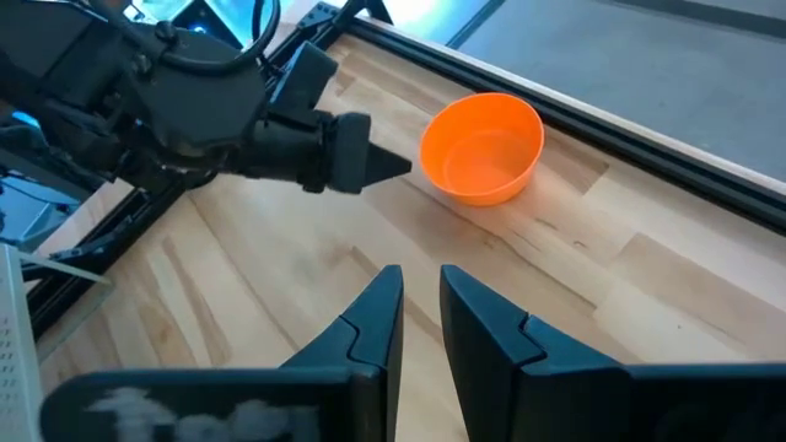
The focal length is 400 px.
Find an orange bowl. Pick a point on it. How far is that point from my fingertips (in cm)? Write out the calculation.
Where the fingertips would meet: at (429, 287), depth ≈ 10.9 cm
Orange bowl: at (482, 143), depth ≈ 43.3 cm
Ahead = object depth - fingertip depth = 43.3 - 10.9 = 32.4 cm
Right of the fingertips ≈ 8.8 cm
Down from the fingertips ≈ -10.1 cm
Straight-line distance = √(ahead² + right² + down²) = √(32.4² + 8.8² + (-10.1)²) = 35.1 cm
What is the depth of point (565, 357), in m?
0.06
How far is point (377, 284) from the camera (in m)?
0.09
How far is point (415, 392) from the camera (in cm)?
34.8
